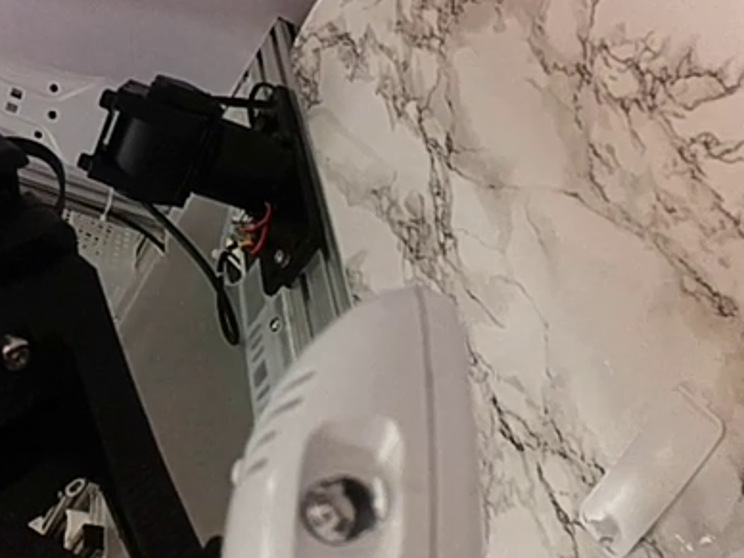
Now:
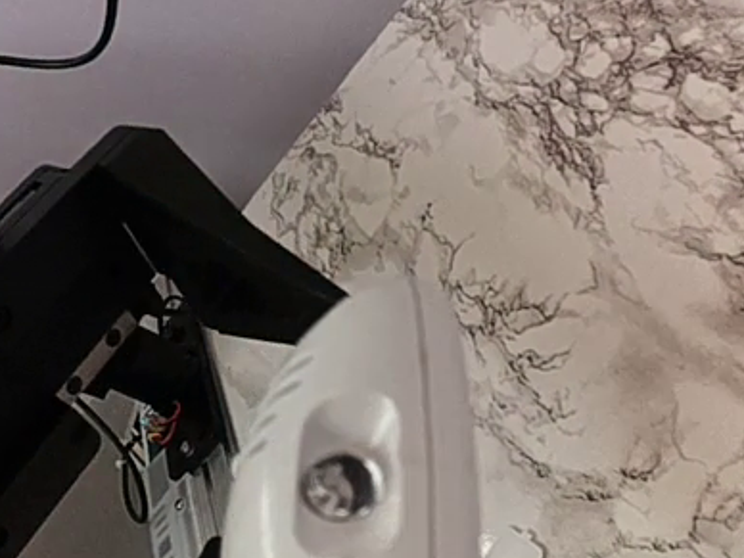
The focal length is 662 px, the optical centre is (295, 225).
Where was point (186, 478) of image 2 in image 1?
[283, 292]
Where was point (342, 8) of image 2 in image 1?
out of view
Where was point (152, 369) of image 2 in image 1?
[239, 168]
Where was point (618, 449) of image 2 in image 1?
out of view
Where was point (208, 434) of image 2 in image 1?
[304, 239]
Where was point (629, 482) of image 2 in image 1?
out of view
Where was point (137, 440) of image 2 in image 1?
[232, 248]
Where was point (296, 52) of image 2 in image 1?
out of view
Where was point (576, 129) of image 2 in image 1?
out of view
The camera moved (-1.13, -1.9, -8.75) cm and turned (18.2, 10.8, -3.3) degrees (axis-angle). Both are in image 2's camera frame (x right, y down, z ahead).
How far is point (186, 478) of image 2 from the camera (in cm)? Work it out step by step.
Same point in image 1: (283, 292)
Lens distortion: too large to triangulate
Depth by eye ≈ 50.2 cm
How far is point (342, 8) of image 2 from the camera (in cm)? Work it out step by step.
Same point in image 1: out of view, so can't triangulate
Depth by eye ≈ 68.0 cm
